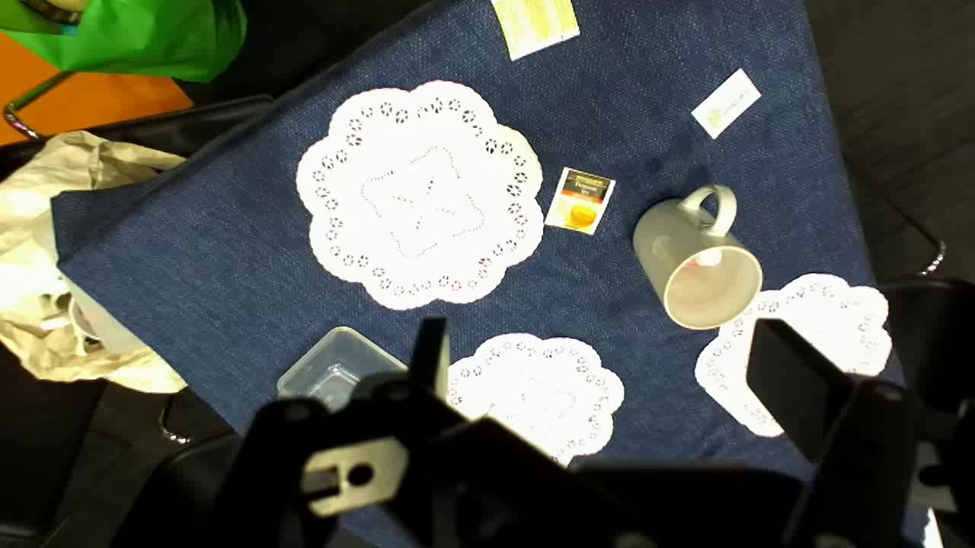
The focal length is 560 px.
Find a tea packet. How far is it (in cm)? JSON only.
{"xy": [580, 199], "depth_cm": 58.0}
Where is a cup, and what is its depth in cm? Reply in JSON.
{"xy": [663, 240], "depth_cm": 53.7}
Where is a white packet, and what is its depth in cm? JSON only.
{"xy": [726, 103], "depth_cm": 54.2}
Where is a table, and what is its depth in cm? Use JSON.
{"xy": [624, 114], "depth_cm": 54.1}
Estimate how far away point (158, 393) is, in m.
1.53
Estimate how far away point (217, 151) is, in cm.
54.2
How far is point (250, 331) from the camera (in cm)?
63.6
